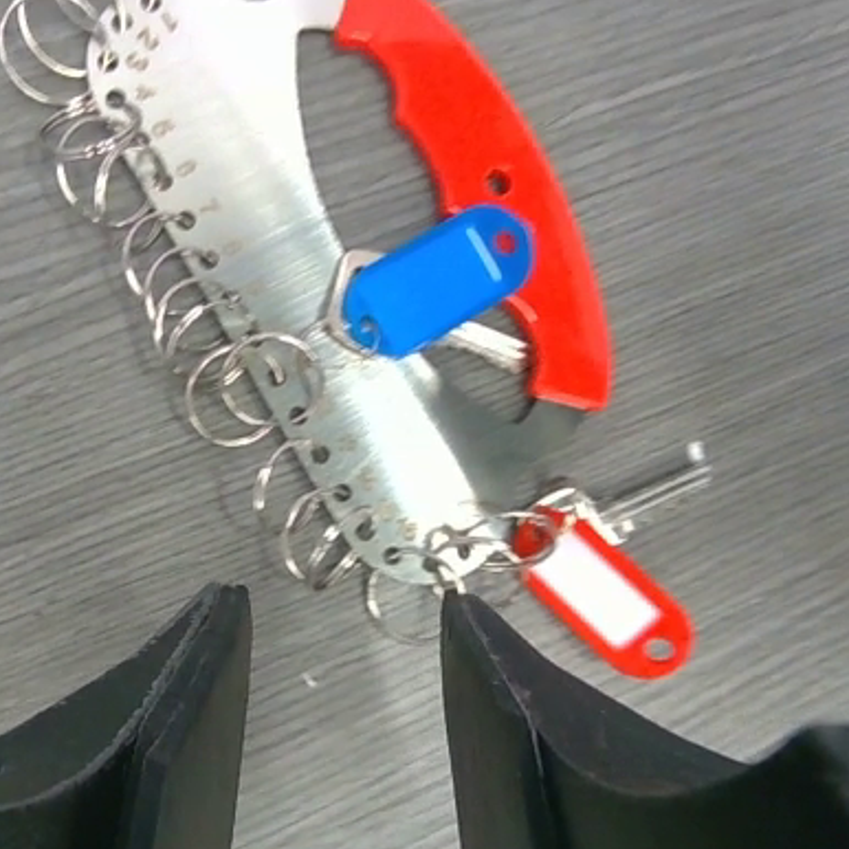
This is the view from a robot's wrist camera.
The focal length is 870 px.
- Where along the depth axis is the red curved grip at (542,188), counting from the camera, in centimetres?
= 20.7
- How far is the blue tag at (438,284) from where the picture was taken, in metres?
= 0.196
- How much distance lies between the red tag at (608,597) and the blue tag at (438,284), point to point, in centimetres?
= 8.3
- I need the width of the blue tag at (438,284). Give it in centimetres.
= 2.2
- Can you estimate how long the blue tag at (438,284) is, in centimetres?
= 5.0
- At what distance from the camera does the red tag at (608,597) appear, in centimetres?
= 20.6
